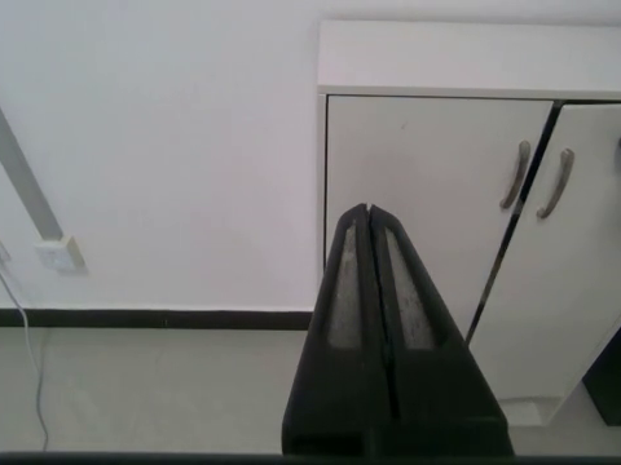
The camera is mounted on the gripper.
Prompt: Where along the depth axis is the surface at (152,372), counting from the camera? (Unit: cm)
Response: 109.6

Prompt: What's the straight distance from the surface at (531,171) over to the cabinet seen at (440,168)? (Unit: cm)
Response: 12.2

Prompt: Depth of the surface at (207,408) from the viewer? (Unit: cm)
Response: 102.5

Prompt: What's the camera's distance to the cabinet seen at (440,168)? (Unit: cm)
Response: 51.3

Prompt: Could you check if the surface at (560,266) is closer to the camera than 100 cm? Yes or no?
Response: yes

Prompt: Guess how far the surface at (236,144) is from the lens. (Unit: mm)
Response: 830

